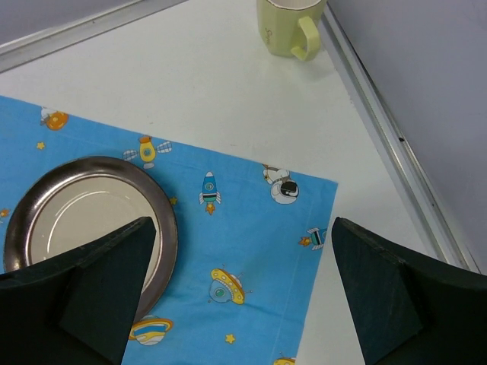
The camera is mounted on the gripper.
Measured from the gripper's fingertips, the farther of the plate near <88, 197> and the blue astronaut-print cloth near <253, 218> is the plate.
Best lateral move for the gripper to clear the cup: left.
In image terms, the vertical direction the blue astronaut-print cloth near <253, 218> must move to reach the cup is up.
